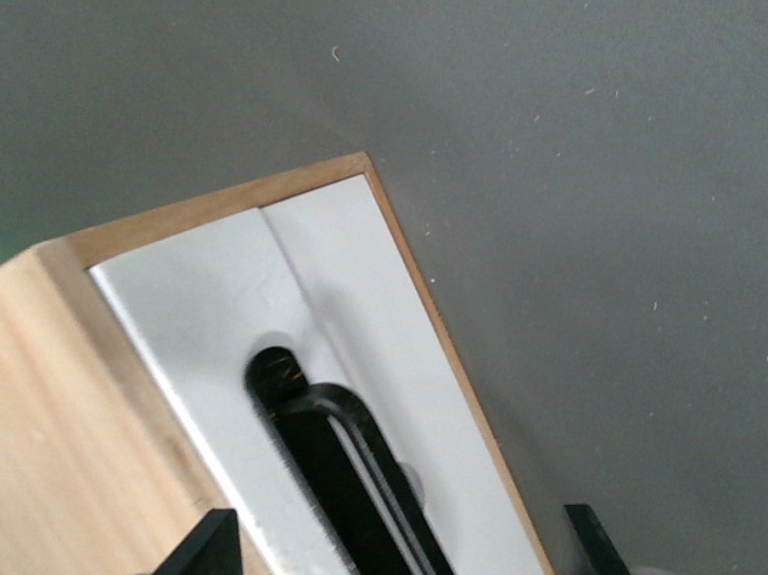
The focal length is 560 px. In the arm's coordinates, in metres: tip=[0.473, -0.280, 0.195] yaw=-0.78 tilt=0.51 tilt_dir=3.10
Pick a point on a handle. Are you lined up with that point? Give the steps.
Handle: pixel (369, 505)
Going straight down, the gripper lands at: (548, 304)
Error right in the picture ≈ -0.036 m
Error up in the picture ≈ -0.032 m
Picture right, in the arm's axes = (cos(yaw), sin(yaw)) = (cos(-0.78), sin(-0.78)) = (0.711, -0.703)
Picture up, in the arm's axes = (-sin(yaw), cos(yaw)) = (0.703, 0.711)
Move = error right × picture right + error up × picture up = -0.036 × (0.711, -0.703) + (-0.032) × (0.703, 0.711) = (-0.048, 0.003) m
Target = tip + move = (0.473, -0.280) + (-0.048, 0.003) = (0.425, -0.277) m
Distance to move = √((-0.048)² + 0.003²) = 0.048 m
Lined up (within 0.02 m)? 0.048 ≥ 0.02, so no
